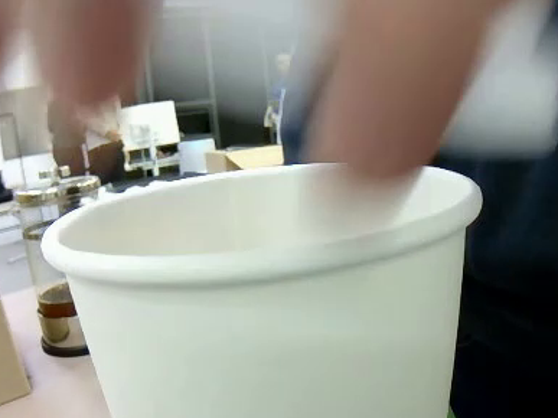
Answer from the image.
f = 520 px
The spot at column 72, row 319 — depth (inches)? 19 in
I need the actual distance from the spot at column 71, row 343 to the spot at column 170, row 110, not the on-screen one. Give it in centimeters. 480 cm
